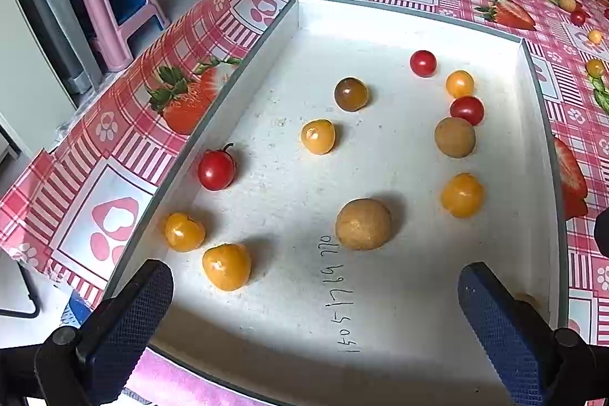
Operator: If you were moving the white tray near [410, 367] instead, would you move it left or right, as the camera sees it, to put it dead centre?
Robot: left
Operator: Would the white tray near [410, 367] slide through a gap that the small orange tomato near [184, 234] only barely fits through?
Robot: no
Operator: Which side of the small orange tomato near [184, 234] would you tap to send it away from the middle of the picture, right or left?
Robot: right
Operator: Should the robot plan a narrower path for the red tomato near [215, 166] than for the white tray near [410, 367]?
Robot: yes
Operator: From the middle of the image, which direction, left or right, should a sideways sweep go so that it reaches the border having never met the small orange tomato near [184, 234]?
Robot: right
